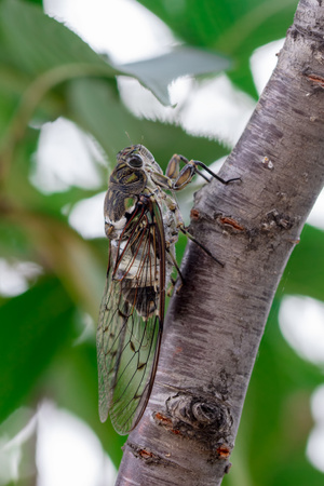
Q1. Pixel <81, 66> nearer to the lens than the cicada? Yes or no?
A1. No.

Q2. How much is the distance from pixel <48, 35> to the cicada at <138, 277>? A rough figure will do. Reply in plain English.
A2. That's roughly 7 cm.

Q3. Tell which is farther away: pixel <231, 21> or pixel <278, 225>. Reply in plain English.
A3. pixel <231, 21>

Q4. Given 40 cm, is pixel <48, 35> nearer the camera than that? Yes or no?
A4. Yes.

